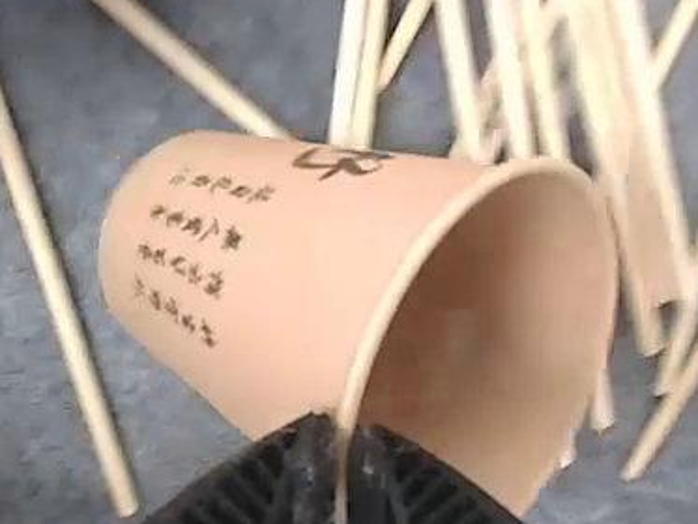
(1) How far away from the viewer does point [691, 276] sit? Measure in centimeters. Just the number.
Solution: 24.1
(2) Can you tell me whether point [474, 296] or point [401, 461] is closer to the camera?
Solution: point [401, 461]
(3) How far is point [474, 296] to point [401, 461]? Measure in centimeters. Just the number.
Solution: 8.2
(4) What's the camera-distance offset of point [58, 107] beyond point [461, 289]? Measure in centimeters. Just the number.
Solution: 3.0
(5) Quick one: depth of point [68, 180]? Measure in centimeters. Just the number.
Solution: 23.2
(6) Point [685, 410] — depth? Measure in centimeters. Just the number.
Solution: 25.4
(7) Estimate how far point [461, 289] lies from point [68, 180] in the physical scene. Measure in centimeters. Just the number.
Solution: 11.0
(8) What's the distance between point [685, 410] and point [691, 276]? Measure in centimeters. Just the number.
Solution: 4.3
